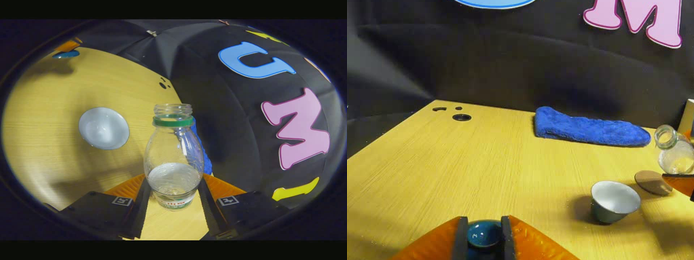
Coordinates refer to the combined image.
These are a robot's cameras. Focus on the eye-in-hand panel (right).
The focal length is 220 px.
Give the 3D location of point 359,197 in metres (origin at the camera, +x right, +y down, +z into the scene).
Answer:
(-0.231, 0.118, 0.247)

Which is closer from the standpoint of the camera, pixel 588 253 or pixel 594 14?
pixel 588 253

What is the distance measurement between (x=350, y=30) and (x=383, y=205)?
2.084 ft

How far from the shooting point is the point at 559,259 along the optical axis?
0.09 metres

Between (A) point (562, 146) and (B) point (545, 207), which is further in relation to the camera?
(A) point (562, 146)

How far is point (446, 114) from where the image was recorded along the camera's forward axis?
654 mm

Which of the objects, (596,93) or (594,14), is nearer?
(594,14)

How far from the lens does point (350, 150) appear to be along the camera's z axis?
61.2 cm

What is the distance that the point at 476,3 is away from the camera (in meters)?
0.50

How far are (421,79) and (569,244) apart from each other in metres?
0.69

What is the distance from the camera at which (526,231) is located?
12.3 centimetres

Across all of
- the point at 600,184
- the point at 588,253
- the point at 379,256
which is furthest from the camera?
the point at 600,184

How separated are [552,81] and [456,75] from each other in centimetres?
30.7

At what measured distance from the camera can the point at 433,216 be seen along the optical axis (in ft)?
0.85

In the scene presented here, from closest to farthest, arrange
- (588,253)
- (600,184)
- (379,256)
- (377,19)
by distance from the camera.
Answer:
(379,256) → (588,253) → (600,184) → (377,19)

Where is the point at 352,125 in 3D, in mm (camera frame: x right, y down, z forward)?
(-576, -10, 602)

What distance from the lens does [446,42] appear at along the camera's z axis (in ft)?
1.92

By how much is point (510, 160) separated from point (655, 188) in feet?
1.05

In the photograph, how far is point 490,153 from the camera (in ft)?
1.52

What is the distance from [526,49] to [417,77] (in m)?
0.38

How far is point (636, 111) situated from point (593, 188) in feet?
1.73

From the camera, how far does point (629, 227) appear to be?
0.908 ft

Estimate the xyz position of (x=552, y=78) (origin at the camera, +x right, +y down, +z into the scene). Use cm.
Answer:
(10.2, -17.8, 65.7)
